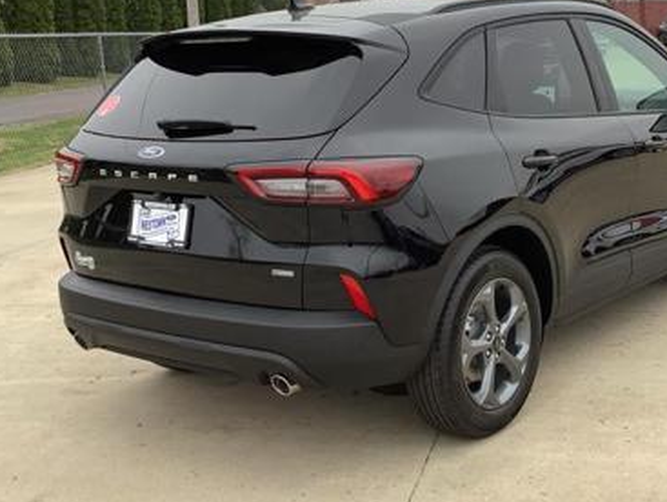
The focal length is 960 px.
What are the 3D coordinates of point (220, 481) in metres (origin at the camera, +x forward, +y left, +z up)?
(3.46, 0.40, -0.82)

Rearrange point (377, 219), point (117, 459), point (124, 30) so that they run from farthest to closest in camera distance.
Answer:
point (124, 30) → point (117, 459) → point (377, 219)

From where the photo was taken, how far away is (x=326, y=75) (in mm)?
3260

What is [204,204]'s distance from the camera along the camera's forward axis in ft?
10.5

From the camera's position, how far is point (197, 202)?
3234 millimetres

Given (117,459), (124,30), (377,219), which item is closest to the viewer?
(377,219)

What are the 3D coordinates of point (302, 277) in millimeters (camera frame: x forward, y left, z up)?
(3064, 97, -84)

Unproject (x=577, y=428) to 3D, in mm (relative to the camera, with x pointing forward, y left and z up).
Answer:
(3654, -940, -685)

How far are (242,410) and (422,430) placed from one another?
80cm

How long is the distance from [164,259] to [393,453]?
111cm

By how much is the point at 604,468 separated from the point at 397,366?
33.2 inches

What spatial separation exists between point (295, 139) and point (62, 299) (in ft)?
4.17

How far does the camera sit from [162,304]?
3368mm

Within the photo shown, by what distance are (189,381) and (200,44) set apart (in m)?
1.59

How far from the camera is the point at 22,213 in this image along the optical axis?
8.70m

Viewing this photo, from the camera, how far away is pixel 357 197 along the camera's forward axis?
301cm

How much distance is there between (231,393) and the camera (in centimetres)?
425

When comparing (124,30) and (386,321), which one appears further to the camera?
(124,30)

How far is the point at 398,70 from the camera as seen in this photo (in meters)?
3.30

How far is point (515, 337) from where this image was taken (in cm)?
367

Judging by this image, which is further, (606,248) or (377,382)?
(606,248)

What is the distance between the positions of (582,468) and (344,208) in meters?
1.27

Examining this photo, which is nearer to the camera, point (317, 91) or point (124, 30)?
point (317, 91)
